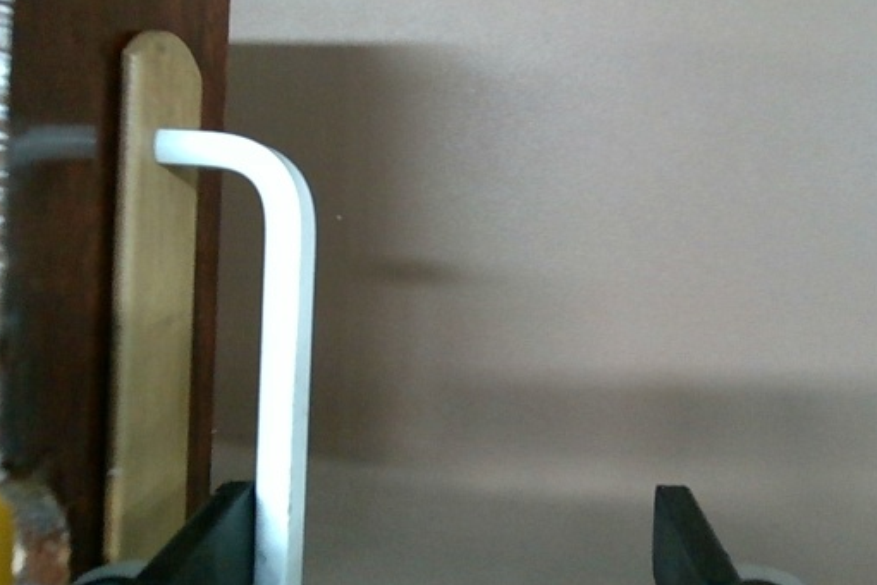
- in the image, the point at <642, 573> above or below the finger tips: Below.
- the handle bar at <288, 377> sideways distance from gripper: 3.4 cm left.
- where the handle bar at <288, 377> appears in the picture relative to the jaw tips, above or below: Above.
